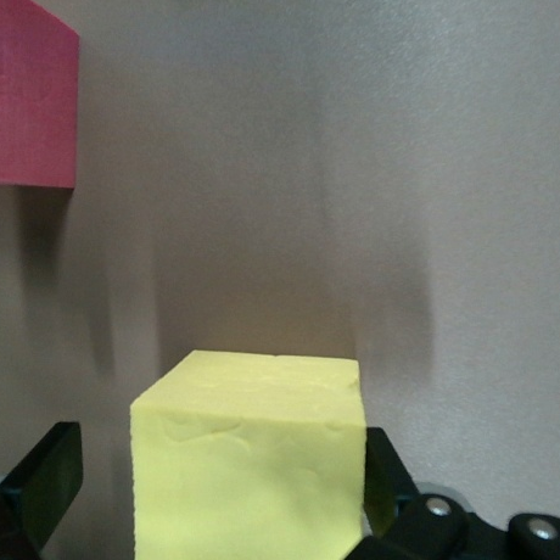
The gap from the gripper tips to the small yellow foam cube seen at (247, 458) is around 1.8 inches.
